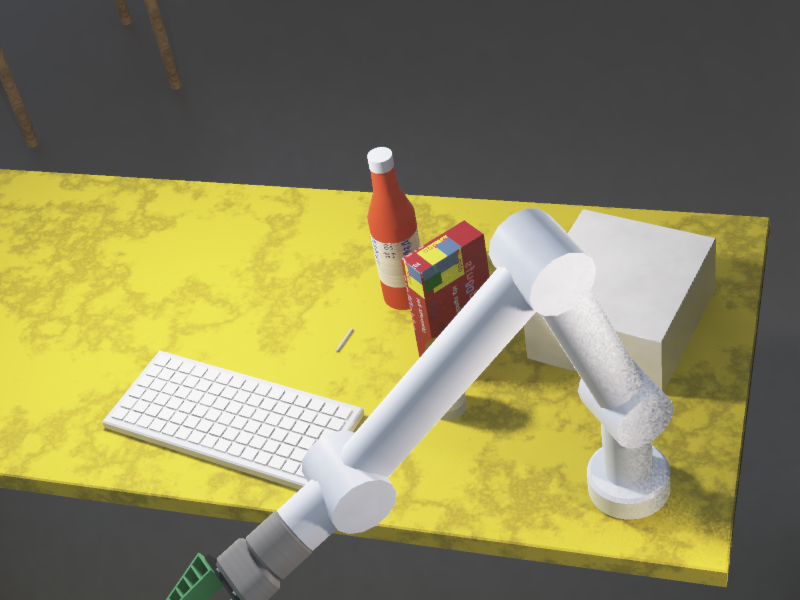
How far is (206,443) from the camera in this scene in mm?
1654

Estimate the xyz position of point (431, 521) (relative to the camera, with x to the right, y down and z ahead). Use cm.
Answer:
(3.5, 24.7, 154.4)

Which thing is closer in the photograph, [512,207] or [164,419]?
[164,419]

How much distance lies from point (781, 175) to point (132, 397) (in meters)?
1.67

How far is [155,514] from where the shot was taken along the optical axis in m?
2.47

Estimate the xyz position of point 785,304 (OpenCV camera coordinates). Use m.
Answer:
(0.731, 0.009, 2.627)

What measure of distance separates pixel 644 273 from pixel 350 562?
35.78 inches

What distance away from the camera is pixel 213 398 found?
1.71 meters

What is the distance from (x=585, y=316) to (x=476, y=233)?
13.87 inches

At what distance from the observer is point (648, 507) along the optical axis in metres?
1.49

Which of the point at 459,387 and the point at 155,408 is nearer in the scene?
the point at 459,387

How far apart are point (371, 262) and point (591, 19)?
5.754ft

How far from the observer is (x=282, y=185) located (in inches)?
122.59

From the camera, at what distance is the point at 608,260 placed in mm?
1681

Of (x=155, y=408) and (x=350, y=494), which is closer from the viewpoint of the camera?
(x=350, y=494)

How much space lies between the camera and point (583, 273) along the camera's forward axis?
4.054 feet

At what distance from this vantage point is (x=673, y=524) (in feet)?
4.91
